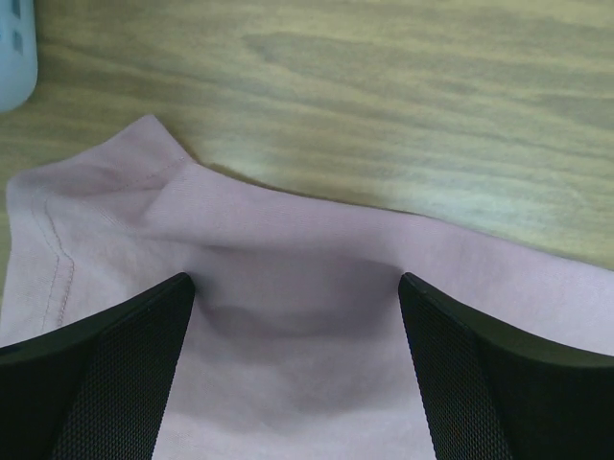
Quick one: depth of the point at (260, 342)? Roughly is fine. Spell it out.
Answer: Six inches.
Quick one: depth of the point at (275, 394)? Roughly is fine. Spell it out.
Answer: Six inches.
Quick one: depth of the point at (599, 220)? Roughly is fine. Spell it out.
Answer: Six inches.
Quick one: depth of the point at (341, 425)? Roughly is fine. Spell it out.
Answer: Seven inches.
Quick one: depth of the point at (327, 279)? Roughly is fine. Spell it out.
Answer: Six inches.
